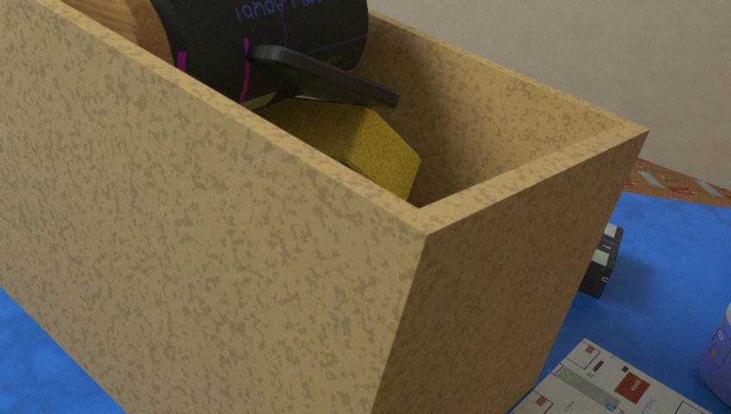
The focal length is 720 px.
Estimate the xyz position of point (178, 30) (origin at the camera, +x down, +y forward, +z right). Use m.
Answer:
(-0.076, 0.311, -0.080)

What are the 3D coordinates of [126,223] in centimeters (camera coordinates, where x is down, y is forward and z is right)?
(0.7, 30.5, -10.1)

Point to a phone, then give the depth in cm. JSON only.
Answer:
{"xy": [321, 78], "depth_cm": 32.1}

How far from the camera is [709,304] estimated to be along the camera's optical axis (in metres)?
0.579

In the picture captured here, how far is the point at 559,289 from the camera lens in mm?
369

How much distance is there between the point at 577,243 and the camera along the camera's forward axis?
1.153 feet

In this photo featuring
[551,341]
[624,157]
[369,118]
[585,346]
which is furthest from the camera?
[585,346]

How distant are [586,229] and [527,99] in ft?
0.255

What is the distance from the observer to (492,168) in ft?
1.331

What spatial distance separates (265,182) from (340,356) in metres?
0.064

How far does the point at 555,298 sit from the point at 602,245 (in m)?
0.207

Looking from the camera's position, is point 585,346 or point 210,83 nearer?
point 210,83

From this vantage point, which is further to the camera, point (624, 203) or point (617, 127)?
point (624, 203)

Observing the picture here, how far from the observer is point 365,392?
23.9cm

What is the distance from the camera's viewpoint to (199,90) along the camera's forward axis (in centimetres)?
26.3

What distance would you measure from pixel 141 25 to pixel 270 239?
11.7 centimetres

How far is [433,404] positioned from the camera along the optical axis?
0.953 ft

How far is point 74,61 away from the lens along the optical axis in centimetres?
30.1
